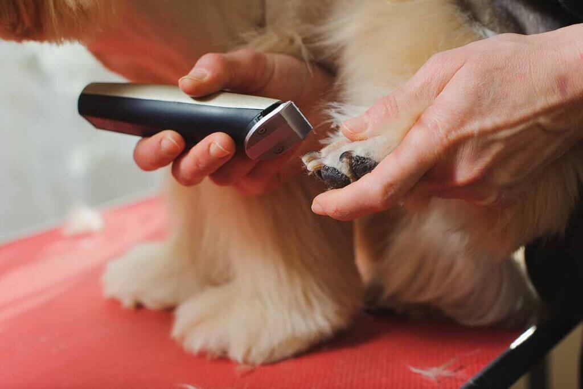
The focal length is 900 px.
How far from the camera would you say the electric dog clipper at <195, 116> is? About 51.8 cm
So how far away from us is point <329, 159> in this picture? About 46.1 cm
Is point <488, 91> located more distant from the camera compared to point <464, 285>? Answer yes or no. No
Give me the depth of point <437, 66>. About 46.9 cm
